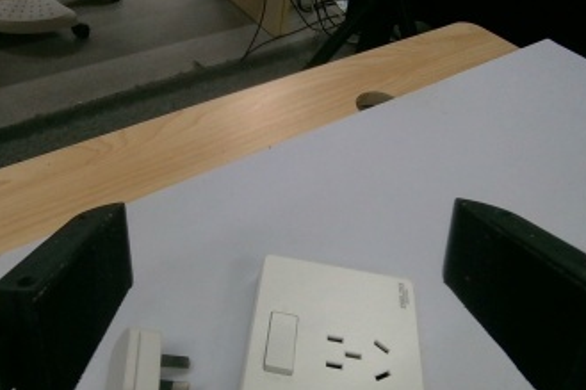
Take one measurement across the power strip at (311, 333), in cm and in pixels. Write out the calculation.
Actual size ≈ 8.5 cm
Opposite edges: (252, 333), (417, 333)
Size in the image = 417 − 252 = 165 px
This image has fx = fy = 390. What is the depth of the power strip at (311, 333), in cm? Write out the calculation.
Distance from the camera = focal length × actual size ÷ size in the image = 390 × 8.5 ÷ 165 = 20.1 cm
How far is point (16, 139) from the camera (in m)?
1.18
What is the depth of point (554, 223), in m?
0.28
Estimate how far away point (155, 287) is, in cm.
23.0
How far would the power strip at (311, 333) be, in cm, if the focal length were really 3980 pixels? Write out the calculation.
Distance from the camera = focal length × actual size ÷ size in the image = 3980 × 8.5 ÷ 165 = 205.0 cm
